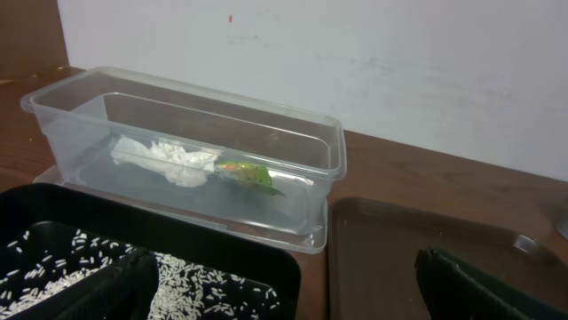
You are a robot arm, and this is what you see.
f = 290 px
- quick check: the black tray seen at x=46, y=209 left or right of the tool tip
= left
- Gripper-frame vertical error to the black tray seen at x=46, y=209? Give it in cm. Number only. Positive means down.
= 9.4
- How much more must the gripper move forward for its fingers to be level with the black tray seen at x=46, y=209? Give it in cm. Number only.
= 15.9
